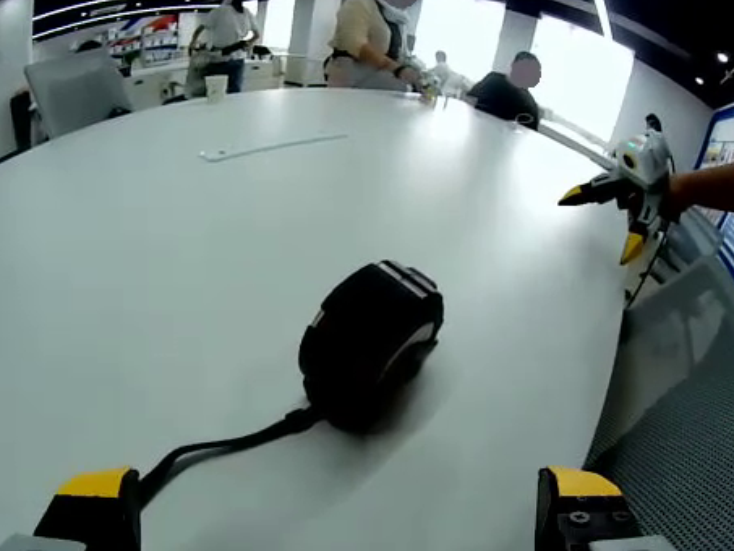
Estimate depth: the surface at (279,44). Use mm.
The surface at (279,44) sits about 5021 millimeters away.
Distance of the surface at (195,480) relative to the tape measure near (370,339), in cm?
Approximately 12.6 centimeters.
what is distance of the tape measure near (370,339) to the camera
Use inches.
Looks like 6.2 inches.
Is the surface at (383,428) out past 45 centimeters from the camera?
no
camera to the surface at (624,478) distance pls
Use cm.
About 18.3 centimeters.
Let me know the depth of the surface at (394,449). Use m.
It's roughly 0.190 meters from the lens.
